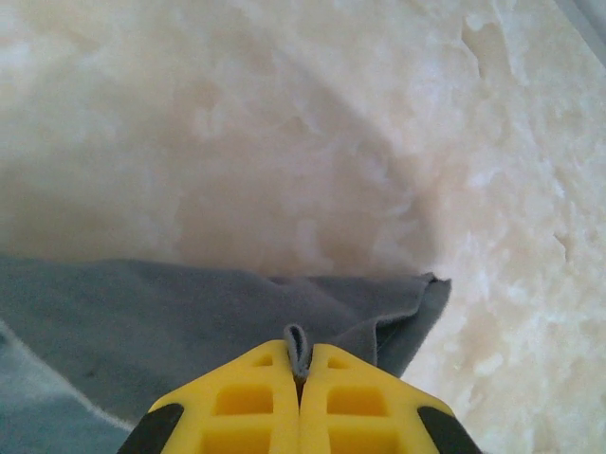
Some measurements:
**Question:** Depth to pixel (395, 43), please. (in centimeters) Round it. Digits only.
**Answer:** 21

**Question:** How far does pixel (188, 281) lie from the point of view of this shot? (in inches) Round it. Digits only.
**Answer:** 7

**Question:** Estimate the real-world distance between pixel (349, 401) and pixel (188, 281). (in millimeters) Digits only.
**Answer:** 131

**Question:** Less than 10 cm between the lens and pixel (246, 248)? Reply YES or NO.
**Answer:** NO

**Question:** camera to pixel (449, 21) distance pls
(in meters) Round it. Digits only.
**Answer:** 0.22

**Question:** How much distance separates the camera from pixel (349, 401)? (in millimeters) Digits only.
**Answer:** 72

